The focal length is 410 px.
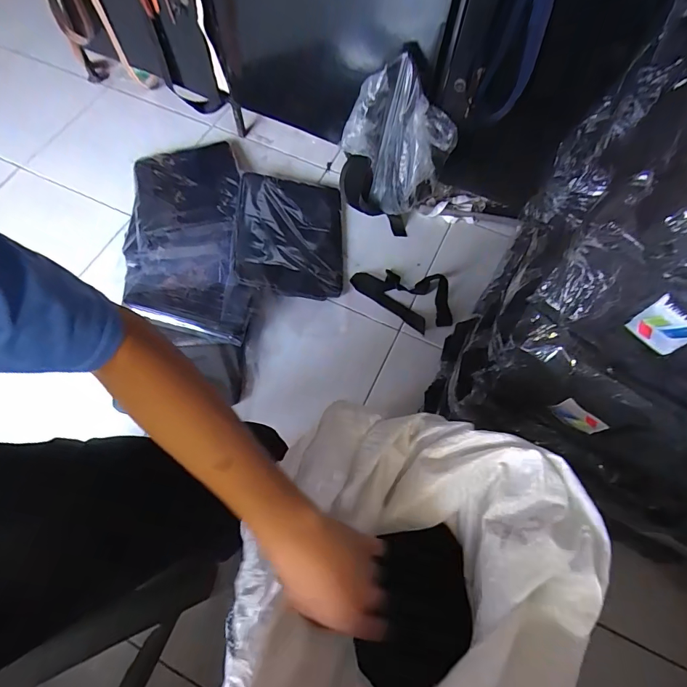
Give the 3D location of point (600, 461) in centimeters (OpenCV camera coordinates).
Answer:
(38.0, 17.5, 60.4)

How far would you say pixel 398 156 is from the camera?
89.7 cm

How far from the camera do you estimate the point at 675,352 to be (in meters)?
0.436

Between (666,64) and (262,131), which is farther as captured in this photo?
(262,131)

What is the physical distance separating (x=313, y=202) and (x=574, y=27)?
68.2cm

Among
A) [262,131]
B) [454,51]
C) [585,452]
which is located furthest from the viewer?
[262,131]

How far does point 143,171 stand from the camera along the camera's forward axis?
1.137 metres

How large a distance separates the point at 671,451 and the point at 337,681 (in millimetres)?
468

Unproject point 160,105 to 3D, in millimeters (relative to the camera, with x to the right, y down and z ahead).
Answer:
(-610, -791, 1358)

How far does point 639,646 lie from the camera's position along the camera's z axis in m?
0.787

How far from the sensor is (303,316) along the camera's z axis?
100.5 cm

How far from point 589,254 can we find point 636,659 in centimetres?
84.5

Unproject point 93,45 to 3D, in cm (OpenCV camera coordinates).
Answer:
(-75.2, -89.6, 122.6)

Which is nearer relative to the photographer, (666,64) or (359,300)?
(666,64)

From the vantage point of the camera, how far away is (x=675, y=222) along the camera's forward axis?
32.6 centimetres

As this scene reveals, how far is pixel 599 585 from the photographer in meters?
0.347

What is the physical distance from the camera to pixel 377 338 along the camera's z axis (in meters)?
1.017

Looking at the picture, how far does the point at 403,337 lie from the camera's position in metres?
1.014

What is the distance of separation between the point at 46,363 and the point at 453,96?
33.59 inches

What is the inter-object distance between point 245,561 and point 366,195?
34.84 inches

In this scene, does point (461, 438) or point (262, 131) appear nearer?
point (461, 438)

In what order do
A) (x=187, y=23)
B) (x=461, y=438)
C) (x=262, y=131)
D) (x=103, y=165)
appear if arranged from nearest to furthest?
(x=461, y=438), (x=187, y=23), (x=262, y=131), (x=103, y=165)

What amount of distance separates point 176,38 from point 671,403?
4.180 ft
